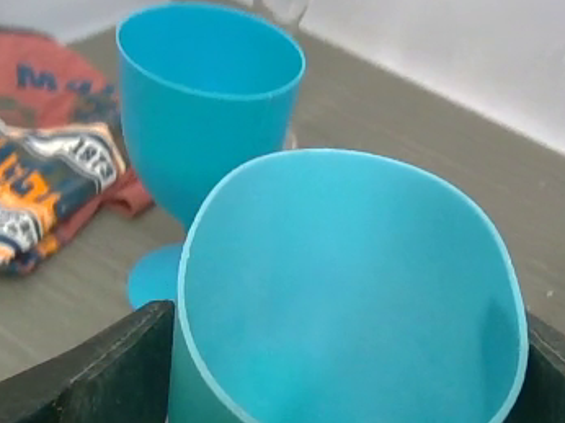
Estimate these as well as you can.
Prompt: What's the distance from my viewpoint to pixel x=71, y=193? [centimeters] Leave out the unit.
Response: 41.3

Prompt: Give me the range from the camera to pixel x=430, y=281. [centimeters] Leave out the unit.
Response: 15.8

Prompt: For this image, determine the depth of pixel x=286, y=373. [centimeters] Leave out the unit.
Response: 17.9

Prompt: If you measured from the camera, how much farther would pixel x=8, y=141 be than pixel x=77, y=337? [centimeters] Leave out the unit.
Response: 8.2

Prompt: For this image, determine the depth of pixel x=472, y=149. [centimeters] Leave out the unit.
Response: 58.5

